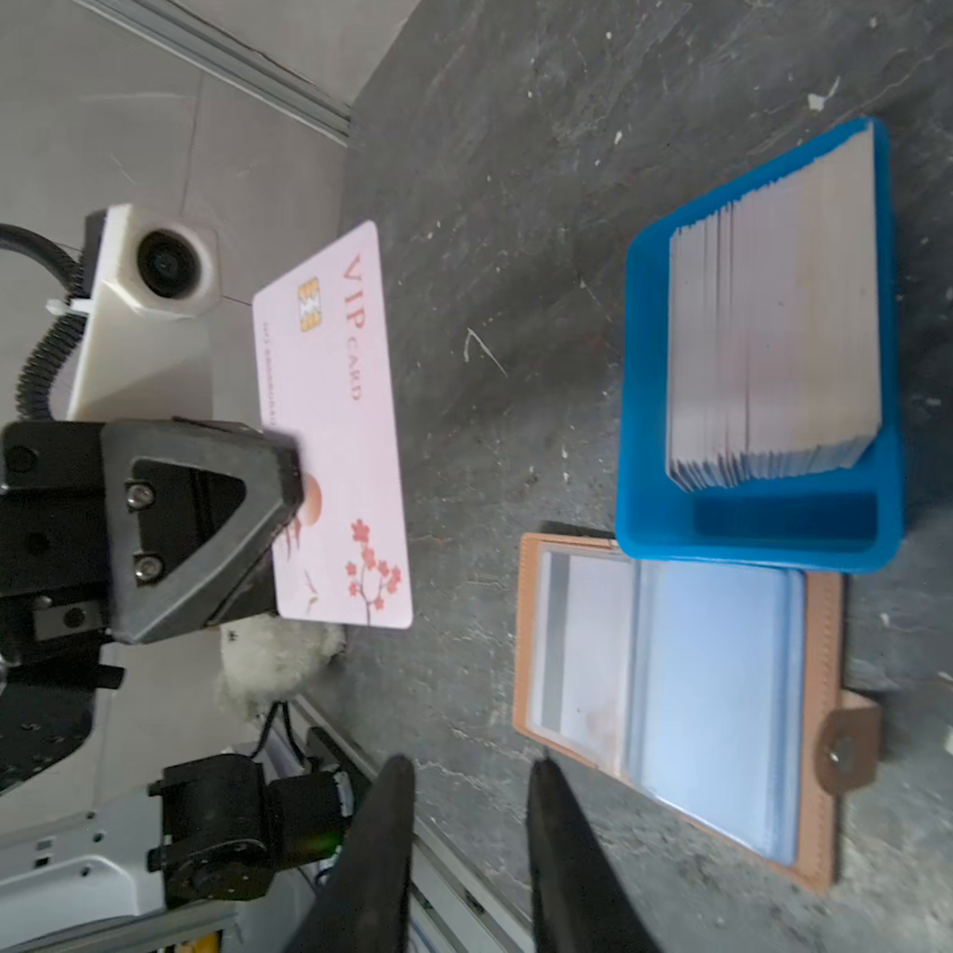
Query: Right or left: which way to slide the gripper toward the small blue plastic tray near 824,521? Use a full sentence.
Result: To center on the small blue plastic tray near 824,521, the arm must translate right.
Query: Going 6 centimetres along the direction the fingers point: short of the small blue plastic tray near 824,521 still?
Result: yes
